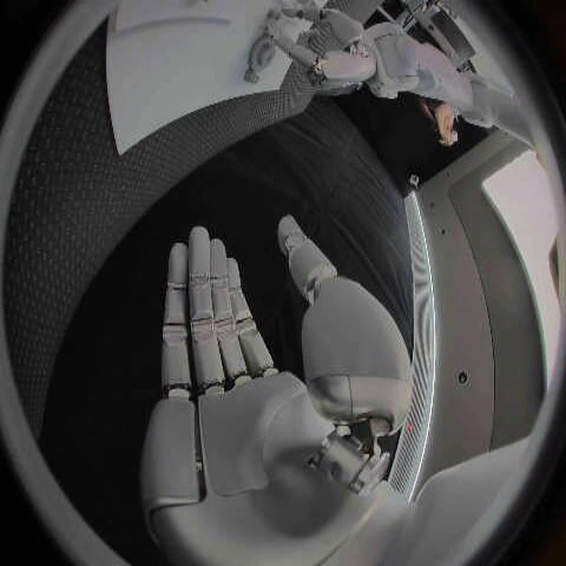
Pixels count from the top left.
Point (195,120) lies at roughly 18.5 centimeters from the camera.
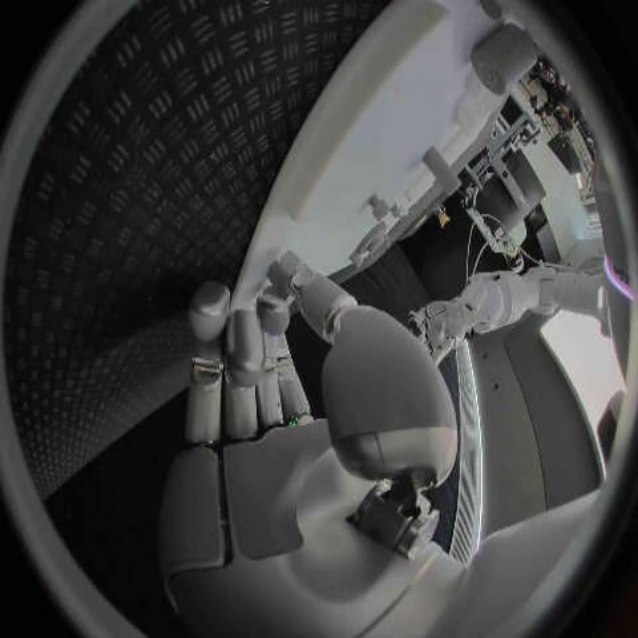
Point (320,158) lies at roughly 6.7 centimeters from the camera.
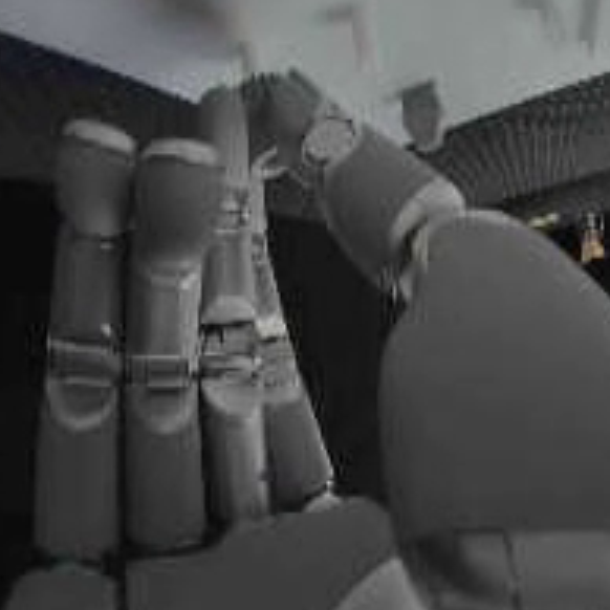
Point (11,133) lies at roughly 16.1 centimeters from the camera.
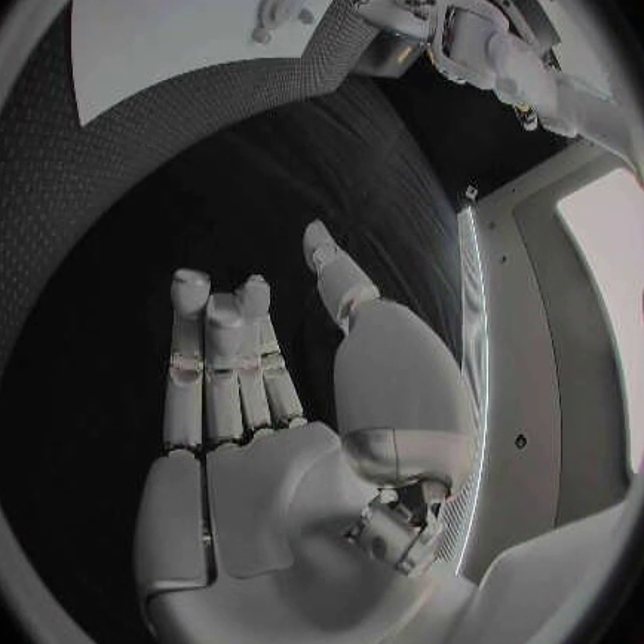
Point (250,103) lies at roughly 27.9 centimeters from the camera.
